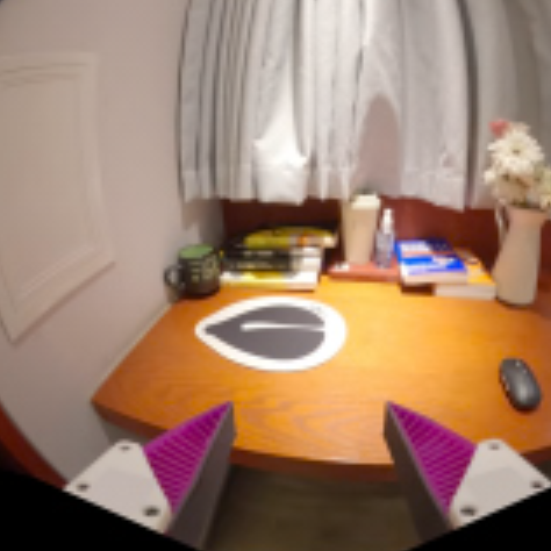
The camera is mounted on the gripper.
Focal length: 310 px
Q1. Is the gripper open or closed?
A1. The gripper is open.

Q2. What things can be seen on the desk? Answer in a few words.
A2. Mug, books, tumbler, small bottle, leaf-shaped mat, flower vase, mouse

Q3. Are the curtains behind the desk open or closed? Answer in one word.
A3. Closed

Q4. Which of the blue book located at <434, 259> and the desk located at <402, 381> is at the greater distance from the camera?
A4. blue book

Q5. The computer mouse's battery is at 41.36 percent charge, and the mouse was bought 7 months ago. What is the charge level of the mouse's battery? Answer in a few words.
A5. 41.36 percent

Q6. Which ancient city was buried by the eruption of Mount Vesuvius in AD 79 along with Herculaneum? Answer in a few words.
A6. Pompeii

